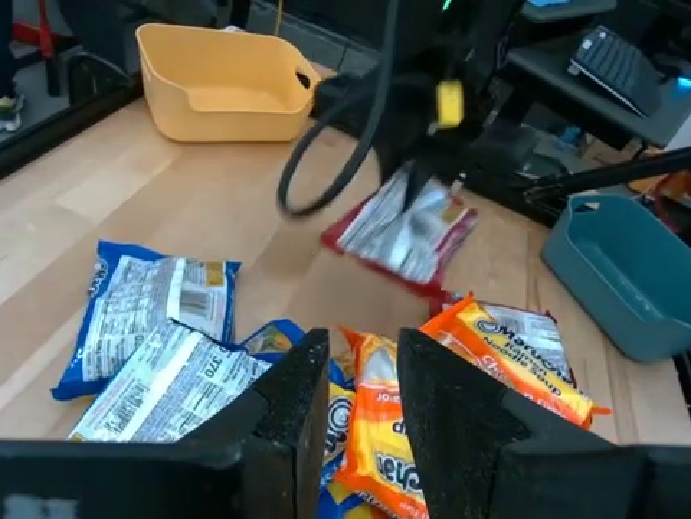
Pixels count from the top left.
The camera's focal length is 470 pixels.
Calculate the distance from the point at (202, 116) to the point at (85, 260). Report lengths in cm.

21.3 cm

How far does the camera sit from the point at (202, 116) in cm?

50.9 cm

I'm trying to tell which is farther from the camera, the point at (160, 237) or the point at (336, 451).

The point at (160, 237)

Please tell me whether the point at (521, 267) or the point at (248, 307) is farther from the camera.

The point at (521, 267)

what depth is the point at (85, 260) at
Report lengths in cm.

38.2 cm

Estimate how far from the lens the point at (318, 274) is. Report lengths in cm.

46.1 cm

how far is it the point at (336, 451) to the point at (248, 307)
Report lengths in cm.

17.2 cm

